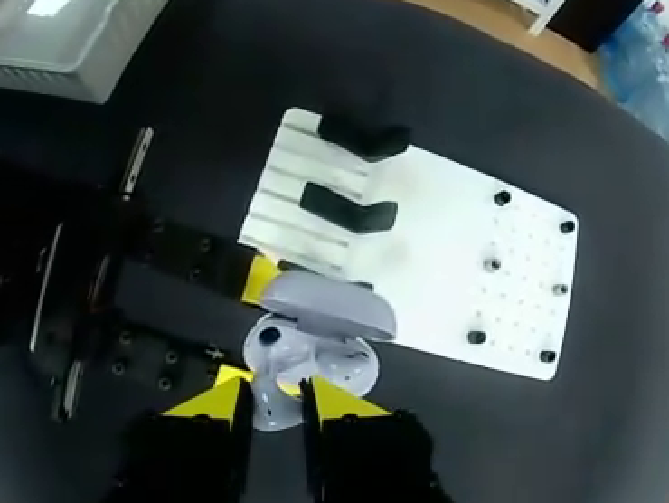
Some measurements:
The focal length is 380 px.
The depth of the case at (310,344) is 133 mm.
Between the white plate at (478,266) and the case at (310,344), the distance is 210 mm.
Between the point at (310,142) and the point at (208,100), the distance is 98 mm.
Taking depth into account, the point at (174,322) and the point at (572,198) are 383 mm apart.
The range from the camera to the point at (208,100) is 300 mm.
